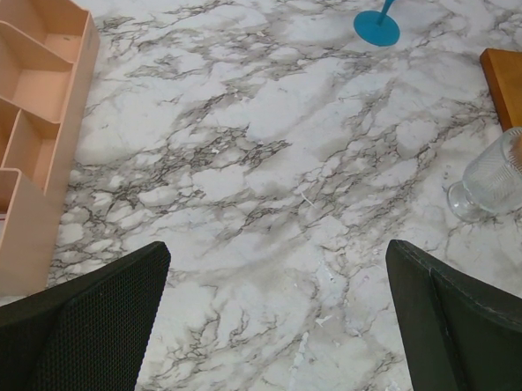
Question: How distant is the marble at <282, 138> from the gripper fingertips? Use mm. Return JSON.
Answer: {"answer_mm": 334}

